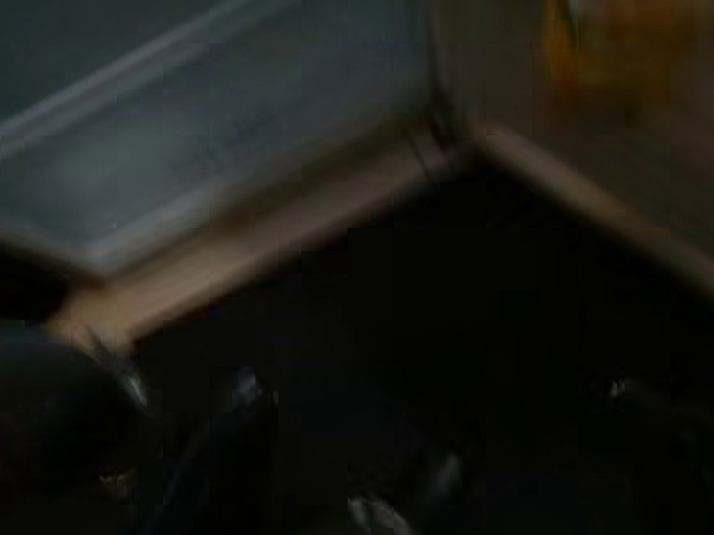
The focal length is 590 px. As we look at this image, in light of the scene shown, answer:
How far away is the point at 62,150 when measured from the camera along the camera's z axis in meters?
0.56

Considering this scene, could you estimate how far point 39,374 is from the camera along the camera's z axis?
0.30 metres

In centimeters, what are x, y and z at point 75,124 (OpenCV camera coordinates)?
(-24.8, -12.6, 53.9)

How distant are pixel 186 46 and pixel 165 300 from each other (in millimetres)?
373

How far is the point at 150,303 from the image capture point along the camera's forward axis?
0.79 meters

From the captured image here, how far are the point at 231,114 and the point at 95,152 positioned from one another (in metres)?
0.13

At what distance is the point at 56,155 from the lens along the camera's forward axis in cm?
56.2

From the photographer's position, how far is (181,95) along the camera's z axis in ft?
1.80

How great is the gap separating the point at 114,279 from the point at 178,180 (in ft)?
0.68

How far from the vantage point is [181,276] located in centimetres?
78.3

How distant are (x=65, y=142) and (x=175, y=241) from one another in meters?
0.24

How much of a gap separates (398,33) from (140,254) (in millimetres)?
424

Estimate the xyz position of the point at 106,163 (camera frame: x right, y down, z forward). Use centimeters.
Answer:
(-24.8, -10.3, 60.0)

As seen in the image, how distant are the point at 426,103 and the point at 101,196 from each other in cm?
39.5

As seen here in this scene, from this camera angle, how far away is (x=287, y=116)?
0.66 metres

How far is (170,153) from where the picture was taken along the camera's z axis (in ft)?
2.06

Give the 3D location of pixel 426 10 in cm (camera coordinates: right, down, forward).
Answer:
(7.0, -25.8, 59.5)

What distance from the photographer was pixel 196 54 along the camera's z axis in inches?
20.12
